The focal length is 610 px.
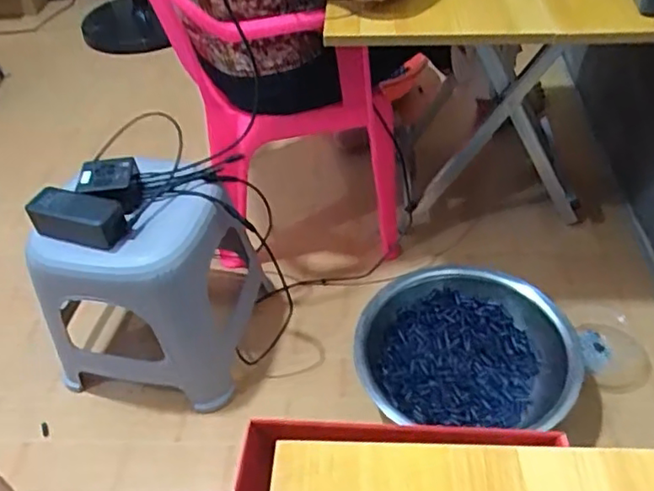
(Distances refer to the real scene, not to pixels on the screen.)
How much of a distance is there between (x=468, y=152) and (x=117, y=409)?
773 mm

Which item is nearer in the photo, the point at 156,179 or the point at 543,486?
the point at 543,486

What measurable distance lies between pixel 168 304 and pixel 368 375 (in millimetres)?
330

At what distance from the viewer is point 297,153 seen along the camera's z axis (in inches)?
60.41

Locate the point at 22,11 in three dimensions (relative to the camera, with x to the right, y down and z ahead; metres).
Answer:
(-1.151, -0.884, 2.303)

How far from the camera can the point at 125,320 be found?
1.179 meters

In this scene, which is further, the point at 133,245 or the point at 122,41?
the point at 122,41

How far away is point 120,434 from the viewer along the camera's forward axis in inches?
39.57

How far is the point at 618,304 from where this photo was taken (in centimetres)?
109.2

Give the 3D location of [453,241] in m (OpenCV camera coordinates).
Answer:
(0.271, -0.008, 1.304)

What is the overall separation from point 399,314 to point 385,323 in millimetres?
30

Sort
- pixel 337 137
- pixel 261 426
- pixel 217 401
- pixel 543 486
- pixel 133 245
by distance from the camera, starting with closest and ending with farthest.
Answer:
pixel 543 486 < pixel 261 426 < pixel 133 245 < pixel 217 401 < pixel 337 137

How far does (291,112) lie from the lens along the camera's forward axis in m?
1.040

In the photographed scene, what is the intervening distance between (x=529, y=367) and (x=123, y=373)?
2.188 feet

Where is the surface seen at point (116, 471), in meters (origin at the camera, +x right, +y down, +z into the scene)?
(-0.336, 0.361, 0.975)

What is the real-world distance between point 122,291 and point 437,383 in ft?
1.673

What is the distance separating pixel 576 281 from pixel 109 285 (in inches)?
34.90

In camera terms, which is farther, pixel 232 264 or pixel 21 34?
pixel 21 34

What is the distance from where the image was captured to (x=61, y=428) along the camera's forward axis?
1.021m

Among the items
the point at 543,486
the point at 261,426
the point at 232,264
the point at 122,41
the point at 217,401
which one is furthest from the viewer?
the point at 122,41

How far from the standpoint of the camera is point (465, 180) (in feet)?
4.651

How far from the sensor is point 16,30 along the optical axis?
209.5 centimetres

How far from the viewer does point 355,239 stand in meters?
1.373
